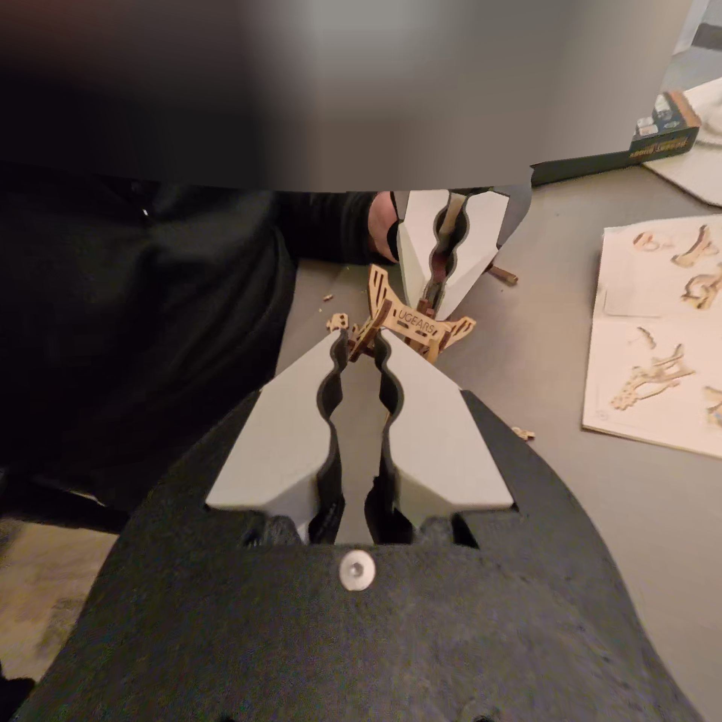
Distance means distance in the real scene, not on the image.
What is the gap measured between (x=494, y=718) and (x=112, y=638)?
5.3cm

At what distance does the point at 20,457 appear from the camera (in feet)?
0.727

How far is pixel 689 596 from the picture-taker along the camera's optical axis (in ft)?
0.412

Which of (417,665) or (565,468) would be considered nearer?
(417,665)

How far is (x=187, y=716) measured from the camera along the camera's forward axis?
36 millimetres

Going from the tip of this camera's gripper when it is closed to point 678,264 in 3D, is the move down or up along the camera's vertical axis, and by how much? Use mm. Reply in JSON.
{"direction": "up", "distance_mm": 50}

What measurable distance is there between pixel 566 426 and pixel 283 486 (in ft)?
0.598

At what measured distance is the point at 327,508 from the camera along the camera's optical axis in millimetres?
201

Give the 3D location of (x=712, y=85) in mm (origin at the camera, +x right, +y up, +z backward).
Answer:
(382, 300, -330)

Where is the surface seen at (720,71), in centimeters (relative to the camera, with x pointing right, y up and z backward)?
(41.4, 33.3, -34.9)

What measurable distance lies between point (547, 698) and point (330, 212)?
35.8cm

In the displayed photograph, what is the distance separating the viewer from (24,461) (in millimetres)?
226

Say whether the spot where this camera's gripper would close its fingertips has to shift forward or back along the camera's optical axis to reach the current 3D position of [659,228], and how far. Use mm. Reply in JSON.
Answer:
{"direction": "forward", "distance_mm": 66}

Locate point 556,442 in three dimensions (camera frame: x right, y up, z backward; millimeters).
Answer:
(116, -48, -179)

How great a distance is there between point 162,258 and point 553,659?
0.874 feet

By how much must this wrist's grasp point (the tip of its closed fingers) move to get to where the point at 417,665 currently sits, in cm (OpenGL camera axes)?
(0.7, -5.5, 11.2)

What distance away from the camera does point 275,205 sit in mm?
309

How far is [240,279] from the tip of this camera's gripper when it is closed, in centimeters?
16.5

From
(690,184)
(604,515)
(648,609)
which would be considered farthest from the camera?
(690,184)

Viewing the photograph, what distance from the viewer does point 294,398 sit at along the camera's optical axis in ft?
0.298

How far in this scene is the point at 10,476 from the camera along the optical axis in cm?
23.7

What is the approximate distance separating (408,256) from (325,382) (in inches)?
4.48

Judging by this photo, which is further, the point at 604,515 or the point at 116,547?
the point at 604,515

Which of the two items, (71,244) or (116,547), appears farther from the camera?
(71,244)

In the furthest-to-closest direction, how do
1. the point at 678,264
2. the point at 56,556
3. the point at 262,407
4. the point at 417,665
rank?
1. the point at 56,556
2. the point at 678,264
3. the point at 262,407
4. the point at 417,665

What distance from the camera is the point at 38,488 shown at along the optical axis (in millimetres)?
346

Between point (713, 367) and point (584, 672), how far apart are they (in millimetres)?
218
